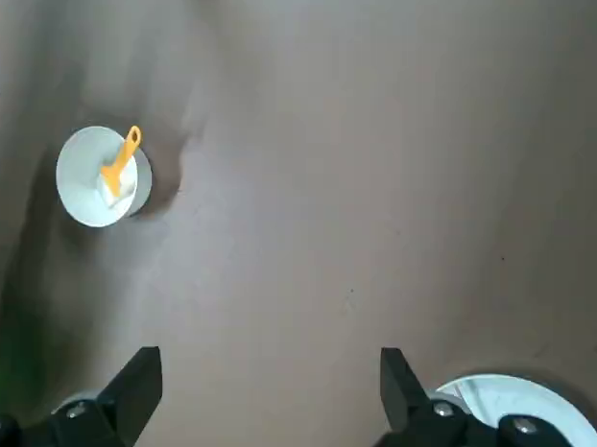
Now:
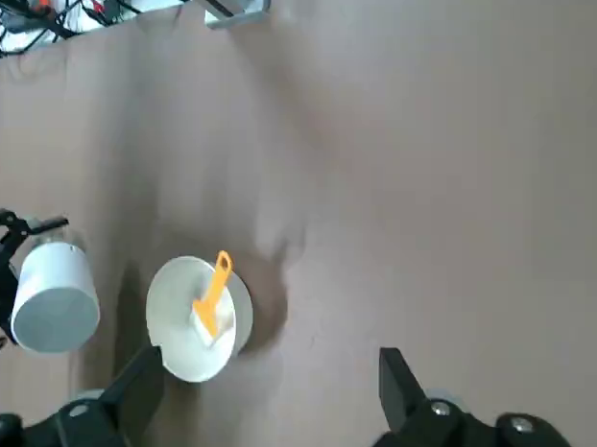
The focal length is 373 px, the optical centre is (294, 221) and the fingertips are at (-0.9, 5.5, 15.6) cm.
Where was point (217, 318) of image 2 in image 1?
[120, 184]
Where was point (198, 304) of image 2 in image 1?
[105, 169]
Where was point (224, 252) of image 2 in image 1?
[136, 128]
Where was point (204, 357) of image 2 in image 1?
[104, 212]
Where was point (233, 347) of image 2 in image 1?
[131, 205]
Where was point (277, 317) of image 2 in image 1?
[171, 190]
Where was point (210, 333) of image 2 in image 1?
[113, 195]
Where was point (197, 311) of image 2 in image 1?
[103, 175]
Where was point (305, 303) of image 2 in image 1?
[195, 182]
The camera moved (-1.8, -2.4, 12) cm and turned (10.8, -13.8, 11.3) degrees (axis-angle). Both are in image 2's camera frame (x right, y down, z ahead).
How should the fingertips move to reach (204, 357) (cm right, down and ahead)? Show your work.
Match in image 1: (104, 212)
Lens distortion: small
Corrected for the turn = (104, 212) rotated by (-10.8, 13.8, -11.3) degrees = (212, 307)
Shift in y = 307 - 357 = -50 px
Pixels from centre = 307 - 221 = 86 px
Depth = (focal length · move down - pixels from centre · move ahead) / shift = (373 · (-2.4) - 86 · 12) / (-50) = (-895.2 - 1032) / (-50) = -1927.2 / (-50) = 38.5 cm
Right of the camera = (x - centre x) · depth / focal length = (204 - 294) · 38.5 / 373 = -9.3 cm
Down from the camera = (y - centre y) · depth / focal length = (357 - 221) · 38.5 / 373 = 14.0 cm
From the fingertips = (right, down, depth) - fingertips = (-9.3, 14.0, 38.5) - (-0.9, 5.5, 15.6) = (-8.4, 8.5, 22.9) cm
Between the fingers? no
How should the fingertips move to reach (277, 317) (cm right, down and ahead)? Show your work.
Match in image 1: (171, 190)
Lens distortion: small
Corrected for the turn = (171, 190) rotated by (-10.8, 13.8, -11.3) degrees = (267, 275)
Shift in y = 275 - 317 = -42 px
Pixels from centre = 275 - 221 = 54 px
Depth = (focal length · move down - pixels from centre · move ahead) / shift = (373 · (-2.4) - 54 · 12) / (-42) = (-895.2 - 648) / (-42) = -1543.2 / (-42) = 36.7 cm
Right of the camera ≈ -1.6 cm
Down from the camera ≈ 9.6 cm
From the fingertips = (right, down, depth) - fingertips = (-1.6, 9.6, 36.7) - (-0.9, 5.5, 15.6) = (-0.7, 4.1, 21.1) cm
Between the fingers? no
